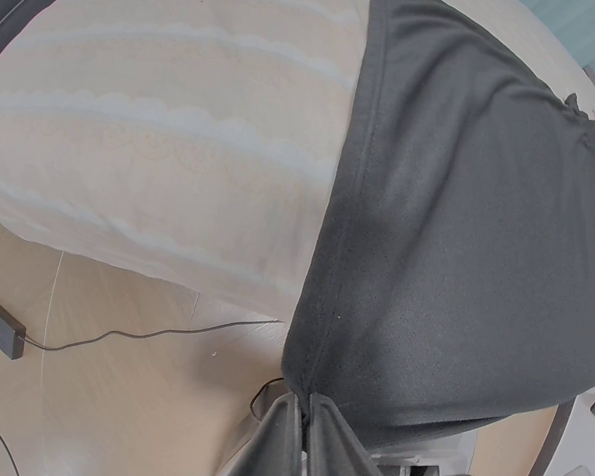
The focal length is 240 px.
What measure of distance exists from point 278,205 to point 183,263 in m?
0.070

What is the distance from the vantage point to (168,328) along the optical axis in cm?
49.2

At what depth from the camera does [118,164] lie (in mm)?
115

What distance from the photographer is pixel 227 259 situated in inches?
5.19

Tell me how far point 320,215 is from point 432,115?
0.117 m

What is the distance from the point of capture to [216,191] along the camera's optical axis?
12.2cm

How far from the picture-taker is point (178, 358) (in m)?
0.477

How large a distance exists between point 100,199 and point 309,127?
13.2cm

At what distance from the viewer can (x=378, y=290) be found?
5.33 inches

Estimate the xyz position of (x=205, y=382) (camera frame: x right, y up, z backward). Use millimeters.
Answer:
(-222, -334, -475)

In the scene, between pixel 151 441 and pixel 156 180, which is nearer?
pixel 156 180

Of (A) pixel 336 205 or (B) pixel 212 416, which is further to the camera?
(B) pixel 212 416

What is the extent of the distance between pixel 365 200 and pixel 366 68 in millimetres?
98

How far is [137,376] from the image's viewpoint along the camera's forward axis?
0.452 meters

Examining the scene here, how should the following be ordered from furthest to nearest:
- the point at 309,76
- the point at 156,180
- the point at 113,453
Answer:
1. the point at 113,453
2. the point at 309,76
3. the point at 156,180

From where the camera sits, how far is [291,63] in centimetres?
14.3

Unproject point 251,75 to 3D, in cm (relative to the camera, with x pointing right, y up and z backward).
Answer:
(-2.8, 10.2, -13.4)

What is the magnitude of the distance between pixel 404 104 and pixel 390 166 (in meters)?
0.051

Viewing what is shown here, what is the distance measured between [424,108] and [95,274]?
27.38 inches

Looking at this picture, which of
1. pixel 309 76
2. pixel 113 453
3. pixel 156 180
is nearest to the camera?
pixel 156 180

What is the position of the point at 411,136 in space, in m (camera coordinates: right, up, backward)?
(0.073, 0.068, -0.143)

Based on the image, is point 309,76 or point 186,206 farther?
point 309,76

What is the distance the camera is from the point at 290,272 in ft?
0.430
